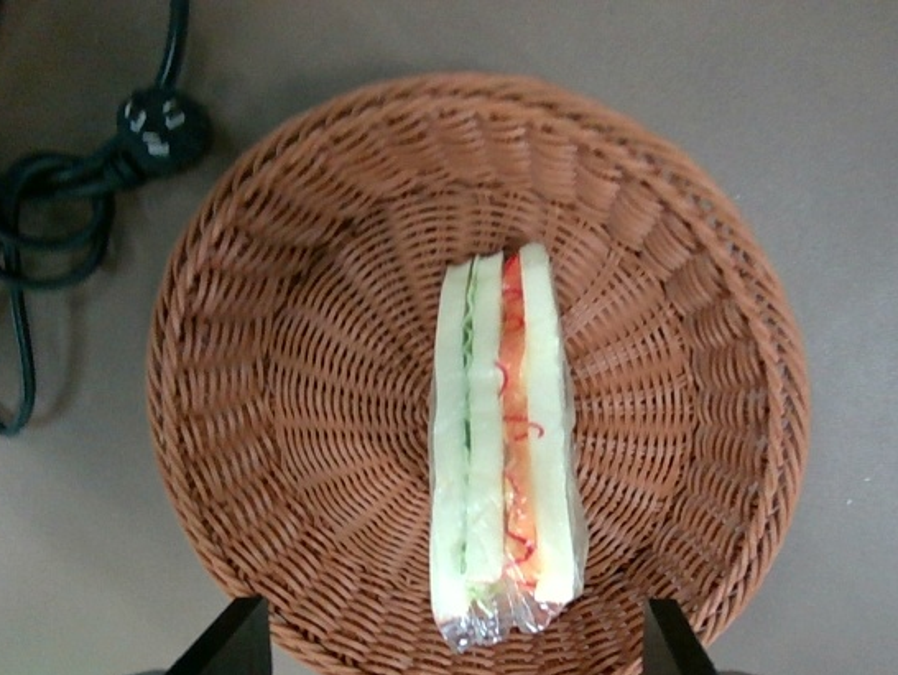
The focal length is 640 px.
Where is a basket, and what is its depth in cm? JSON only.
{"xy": [291, 414], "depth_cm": 33.2}
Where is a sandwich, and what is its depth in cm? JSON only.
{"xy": [507, 445], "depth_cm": 24.7}
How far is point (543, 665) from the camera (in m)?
0.32
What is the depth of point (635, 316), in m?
0.29
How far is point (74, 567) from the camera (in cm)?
39.2
